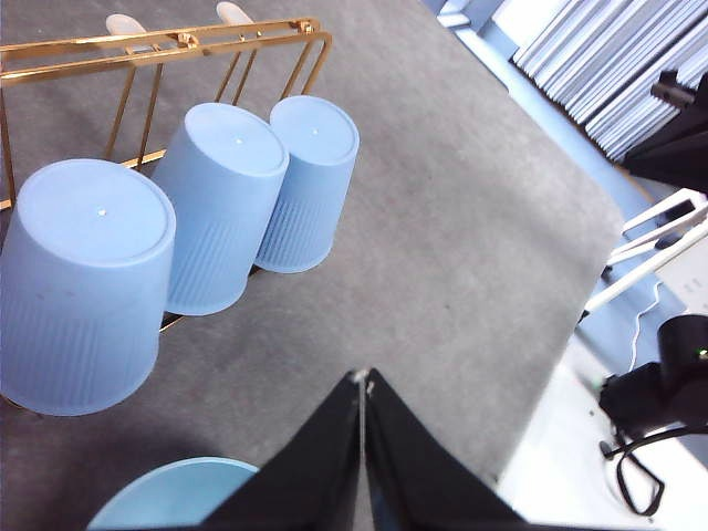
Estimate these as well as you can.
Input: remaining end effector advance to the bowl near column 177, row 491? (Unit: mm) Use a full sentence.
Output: To be level with the bowl near column 177, row 491, the gripper must still advance 101mm.
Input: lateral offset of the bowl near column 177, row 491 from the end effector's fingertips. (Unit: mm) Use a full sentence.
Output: Lining my fingers up with the bowl near column 177, row 491 takes a sideways move of 97mm left.
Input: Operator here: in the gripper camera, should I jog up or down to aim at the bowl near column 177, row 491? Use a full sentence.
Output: In my own camera frame, to point at the bowl near column 177, row 491 I have to go down.
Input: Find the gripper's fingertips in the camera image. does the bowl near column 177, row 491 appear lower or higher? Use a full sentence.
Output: In the camera image, the bowl near column 177, row 491 appears lower than the gripper's fingertips.
